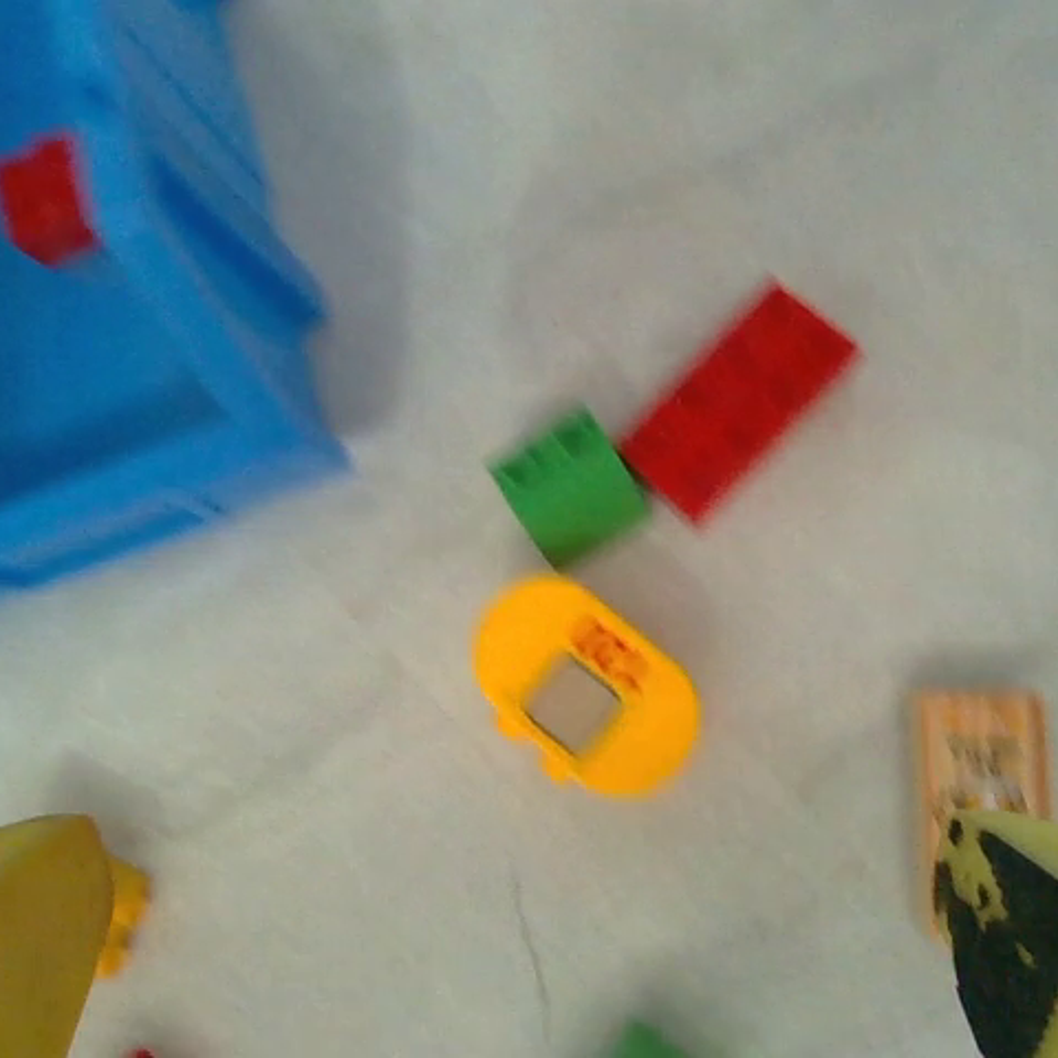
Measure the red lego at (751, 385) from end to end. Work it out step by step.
Actual size ~ 6.4 cm
Endpoints: (652, 489), (819, 316)
Size in the image = sqrt((819 - 652)**2 + (489 - 316)**2) = 240 px
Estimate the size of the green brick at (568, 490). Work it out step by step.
Actual size ~ 3.1 cm
Endpoints: (520, 522), (619, 457)
Size in the image = sqrt((619 - 520)**2 + (522 - 457)**2) = 118 px
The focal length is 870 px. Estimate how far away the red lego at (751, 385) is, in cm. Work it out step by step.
Distance from the camera = focal length * actual size / size in the image = 870 * 6.4 / 240 = 23.2 cm
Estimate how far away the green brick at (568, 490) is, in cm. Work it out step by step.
Distance from the camera = focal length * actual size / size in the image = 870 * 3.1 / 118 = 22.9 cm
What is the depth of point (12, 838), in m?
0.083
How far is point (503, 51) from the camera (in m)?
0.285
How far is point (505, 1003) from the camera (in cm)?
24.0
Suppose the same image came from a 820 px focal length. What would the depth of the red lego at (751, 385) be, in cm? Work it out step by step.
Distance from the camera = focal length * actual size / size in the image = 820 * 6.4 / 240 = 21.9 cm
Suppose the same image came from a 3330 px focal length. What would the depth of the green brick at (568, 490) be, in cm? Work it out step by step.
Distance from the camera = focal length * actual size / size in the image = 3330 * 3.1 / 118 = 87.5 cm
